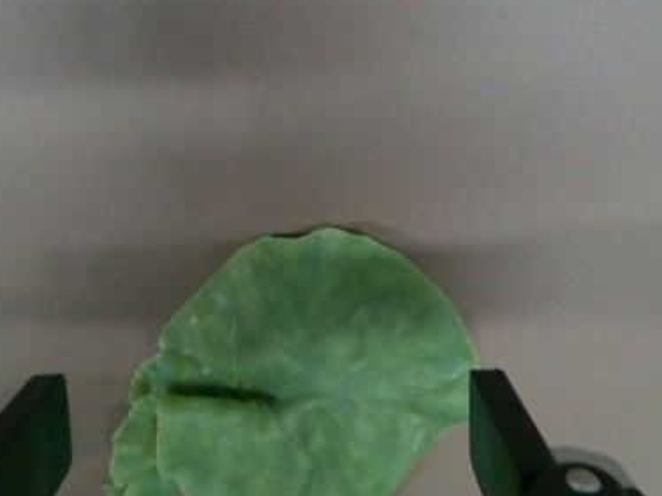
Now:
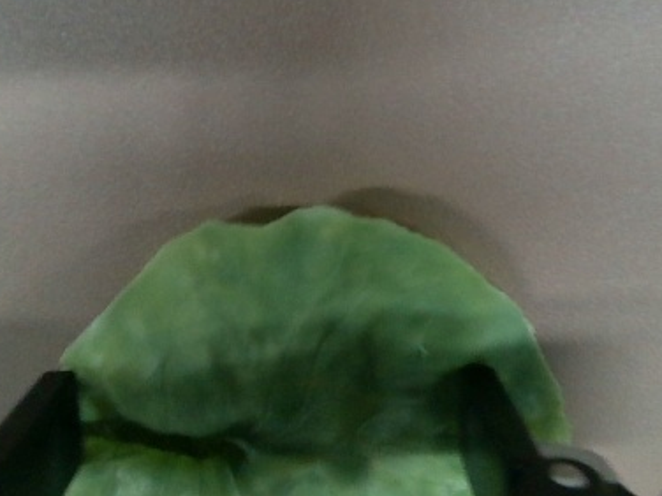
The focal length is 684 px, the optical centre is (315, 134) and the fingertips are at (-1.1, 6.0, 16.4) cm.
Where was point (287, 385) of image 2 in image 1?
[306, 348]
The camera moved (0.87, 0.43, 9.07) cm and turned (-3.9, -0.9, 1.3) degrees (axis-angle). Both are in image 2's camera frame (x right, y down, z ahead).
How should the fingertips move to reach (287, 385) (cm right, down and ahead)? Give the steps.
Same point in image 1: (306, 348)
Lens distortion: small
Corrected for the turn = (306, 348) rotated by (3.9, 0.9, -1.3) degrees = (321, 298)
Parallax in y = 298 - 385 = -87 px
Pixels from centre = 298 - 134 = 164 px
Depth = (focal length · move down - pixels from centre · move ahead) / parallax = (684 · 0.43 - 164 · 9.07) / (-87) = (294.12 - 1487.48) / (-87) = -1193.36 / (-87) = 13.7 cm
Right of the camera = (x - centre x) · depth / focal length = (287 - 315) · 13.7 / 684 = -0.6 cm
Down from the camera = (y - centre y) · depth / focal length = (385 - 134) · 13.7 / 684 = 5.0 cm
Offset = (right, down, depth) - fingertips = (-0.6, 5.0, 13.7) - (-1.1, 6.0, 16.4) = (0.5, -1.0, -2.7) cm
Would the fingertips close on that exact spot? maybe
